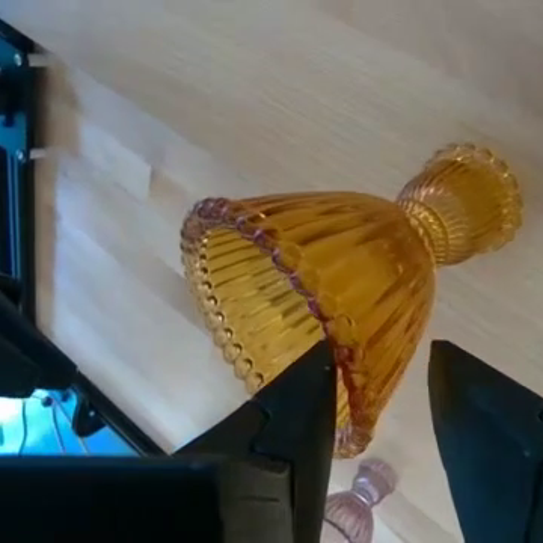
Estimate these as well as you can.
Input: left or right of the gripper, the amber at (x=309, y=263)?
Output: left
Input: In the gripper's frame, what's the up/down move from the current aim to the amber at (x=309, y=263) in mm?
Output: up by 24
